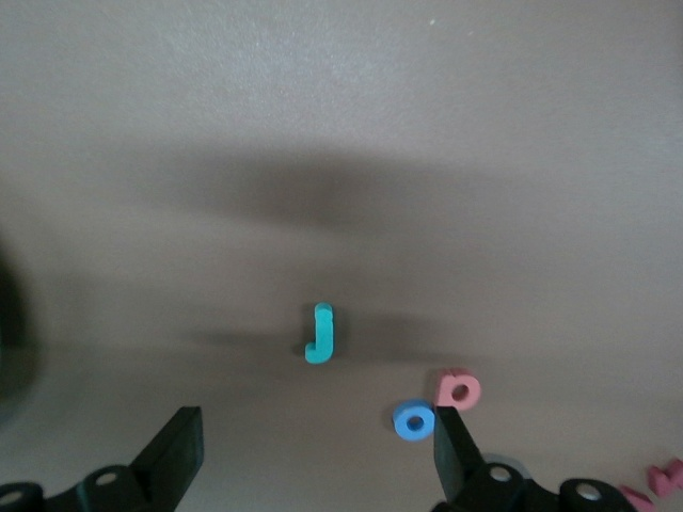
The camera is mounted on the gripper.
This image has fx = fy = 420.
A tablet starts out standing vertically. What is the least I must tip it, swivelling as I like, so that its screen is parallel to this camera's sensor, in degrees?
72°
